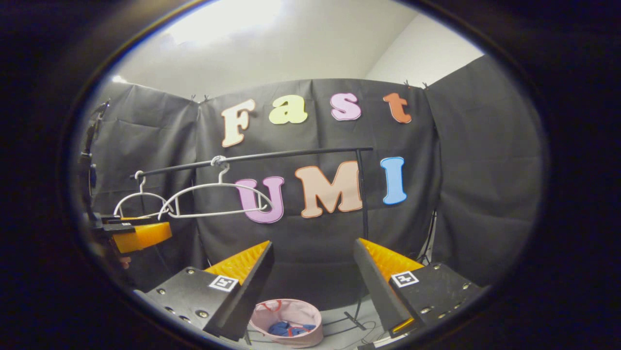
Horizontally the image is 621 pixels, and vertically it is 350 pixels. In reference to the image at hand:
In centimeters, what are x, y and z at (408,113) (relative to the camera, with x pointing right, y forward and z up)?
(67.6, 85.0, 51.6)

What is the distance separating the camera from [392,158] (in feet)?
2.666

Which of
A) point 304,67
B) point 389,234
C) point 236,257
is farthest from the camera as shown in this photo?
point 304,67

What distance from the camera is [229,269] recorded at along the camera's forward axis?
8.4cm

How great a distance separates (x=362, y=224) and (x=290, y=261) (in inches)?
19.66

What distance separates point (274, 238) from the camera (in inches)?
32.61

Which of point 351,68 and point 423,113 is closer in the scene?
point 423,113

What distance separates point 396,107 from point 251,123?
3.236 ft

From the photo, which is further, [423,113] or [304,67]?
[304,67]

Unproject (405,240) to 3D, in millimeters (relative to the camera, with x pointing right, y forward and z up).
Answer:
(622, 819, -463)

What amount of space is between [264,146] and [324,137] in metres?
0.353

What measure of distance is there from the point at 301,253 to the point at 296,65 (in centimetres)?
224.8

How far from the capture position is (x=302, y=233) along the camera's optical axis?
834 millimetres

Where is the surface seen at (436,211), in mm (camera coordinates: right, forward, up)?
(922, 848, -276)

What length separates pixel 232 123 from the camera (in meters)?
0.873

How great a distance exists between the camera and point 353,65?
150.9 cm

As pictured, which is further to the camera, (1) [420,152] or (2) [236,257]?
(1) [420,152]

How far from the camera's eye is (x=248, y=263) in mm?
99

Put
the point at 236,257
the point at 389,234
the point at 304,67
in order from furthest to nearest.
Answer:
1. the point at 304,67
2. the point at 389,234
3. the point at 236,257

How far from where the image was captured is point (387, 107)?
2.819 ft

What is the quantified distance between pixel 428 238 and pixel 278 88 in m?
1.721

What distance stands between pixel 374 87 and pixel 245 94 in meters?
0.941

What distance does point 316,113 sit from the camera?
34.29 inches
